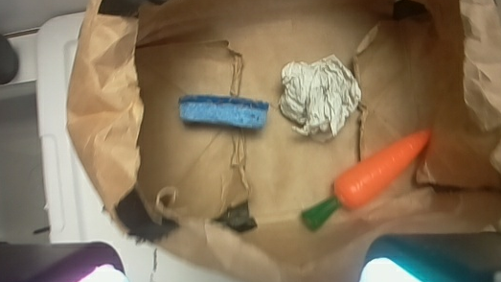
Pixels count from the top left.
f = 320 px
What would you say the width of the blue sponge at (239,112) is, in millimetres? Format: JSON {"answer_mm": 22}
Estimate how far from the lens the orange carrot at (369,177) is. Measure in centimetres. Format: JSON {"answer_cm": 24}
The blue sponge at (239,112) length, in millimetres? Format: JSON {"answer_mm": 66}
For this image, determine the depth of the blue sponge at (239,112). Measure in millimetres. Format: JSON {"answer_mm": 237}
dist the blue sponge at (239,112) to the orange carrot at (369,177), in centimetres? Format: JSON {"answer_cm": 11}
